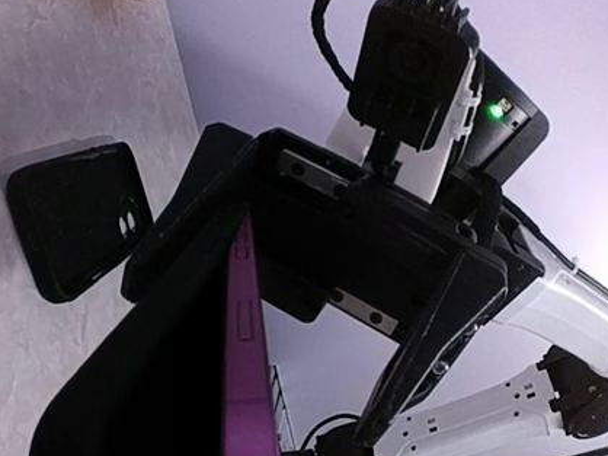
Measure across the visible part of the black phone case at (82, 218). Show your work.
True span ~ 7.8 cm
Edges: (63, 156), (101, 277)
Span in pixels = sqrt((101 - 63)**2 + (277 - 156)**2) = 127 px
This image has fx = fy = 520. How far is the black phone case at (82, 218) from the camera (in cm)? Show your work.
Distance = focal length * true span / span in pixels = 520 * 7.8 / 127 = 31.9 cm
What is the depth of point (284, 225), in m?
0.212
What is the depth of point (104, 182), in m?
0.333
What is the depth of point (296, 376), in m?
0.774
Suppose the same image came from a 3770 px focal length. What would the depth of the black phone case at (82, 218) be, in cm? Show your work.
Distance = focal length * true span / span in pixels = 3770 * 7.8 / 127 = 231.5 cm
